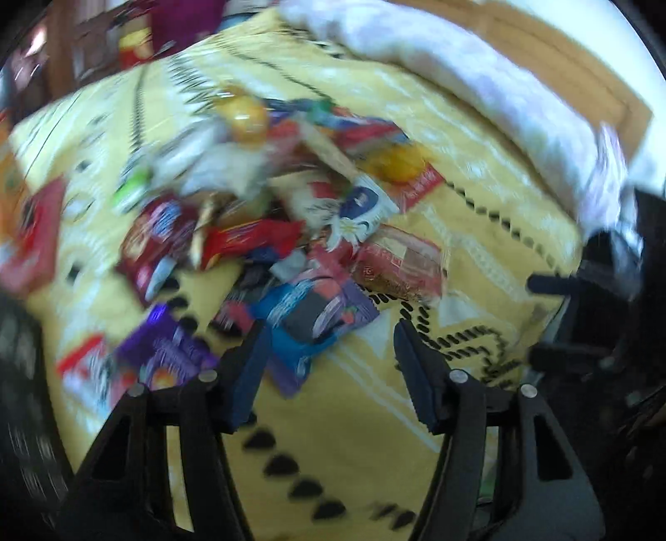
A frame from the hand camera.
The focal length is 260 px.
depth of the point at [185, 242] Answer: approximately 16.1 cm
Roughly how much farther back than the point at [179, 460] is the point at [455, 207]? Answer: approximately 17.7 cm
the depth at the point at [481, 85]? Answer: approximately 33.1 cm
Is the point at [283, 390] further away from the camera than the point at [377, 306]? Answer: no
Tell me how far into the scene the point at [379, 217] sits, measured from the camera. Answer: approximately 19.0 cm
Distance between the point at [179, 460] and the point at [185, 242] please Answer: approximately 14.3 cm
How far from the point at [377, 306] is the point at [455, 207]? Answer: approximately 17.5 cm
